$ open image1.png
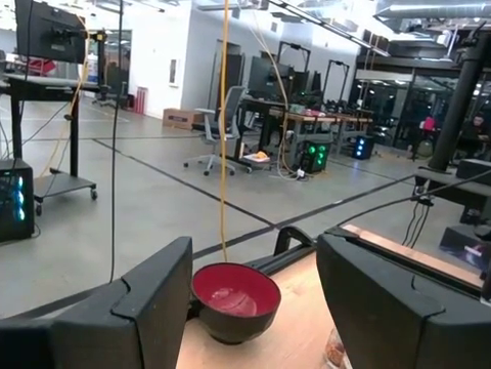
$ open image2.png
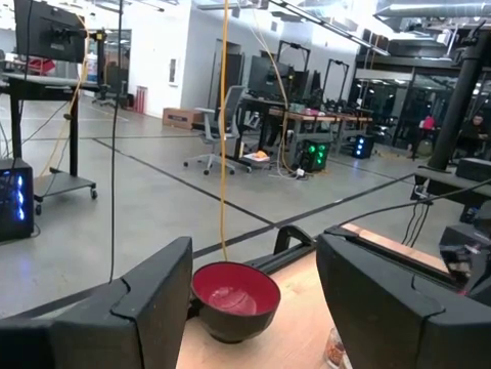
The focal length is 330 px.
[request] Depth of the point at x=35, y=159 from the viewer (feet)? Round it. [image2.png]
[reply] 10
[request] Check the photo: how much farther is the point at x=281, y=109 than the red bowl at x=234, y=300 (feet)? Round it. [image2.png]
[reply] 13
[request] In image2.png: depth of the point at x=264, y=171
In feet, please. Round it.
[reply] 15
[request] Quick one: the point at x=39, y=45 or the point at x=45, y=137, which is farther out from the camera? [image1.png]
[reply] point at x=45, y=137
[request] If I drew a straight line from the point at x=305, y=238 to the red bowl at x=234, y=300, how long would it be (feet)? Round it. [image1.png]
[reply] 1
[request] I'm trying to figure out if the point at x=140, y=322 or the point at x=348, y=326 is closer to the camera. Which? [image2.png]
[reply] point at x=140, y=322
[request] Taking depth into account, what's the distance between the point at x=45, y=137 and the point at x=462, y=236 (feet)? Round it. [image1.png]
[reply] 15
